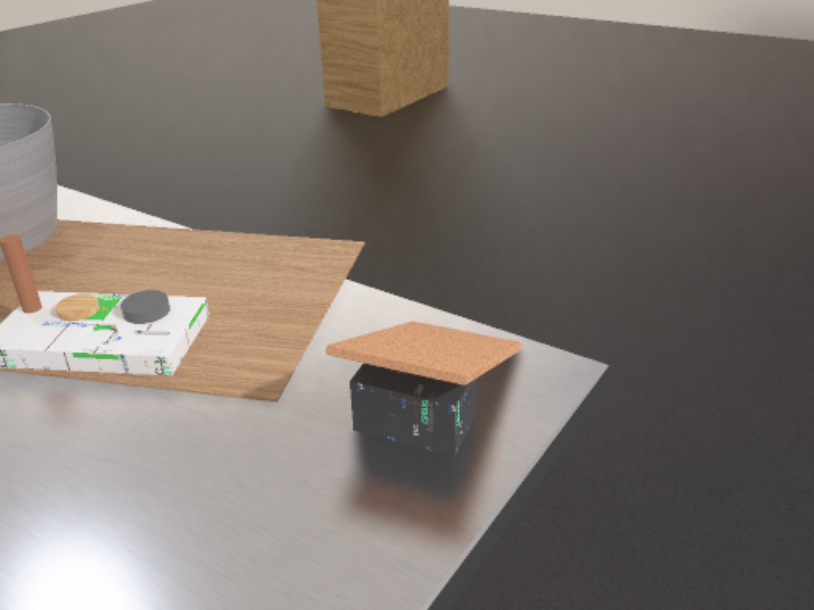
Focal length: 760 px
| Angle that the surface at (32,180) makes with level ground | 80 degrees |
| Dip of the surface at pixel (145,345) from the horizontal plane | 0 degrees |
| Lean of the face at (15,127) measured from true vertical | 8 degrees |
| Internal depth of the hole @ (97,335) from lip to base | 4 mm |
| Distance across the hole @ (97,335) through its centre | 29 mm |
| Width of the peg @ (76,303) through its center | 31 mm |
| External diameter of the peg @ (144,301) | 35 mm |
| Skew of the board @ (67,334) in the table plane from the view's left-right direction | 6 degrees |
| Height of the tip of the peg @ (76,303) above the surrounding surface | 6 mm |
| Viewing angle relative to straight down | 59 degrees |
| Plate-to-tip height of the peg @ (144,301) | 9 mm |
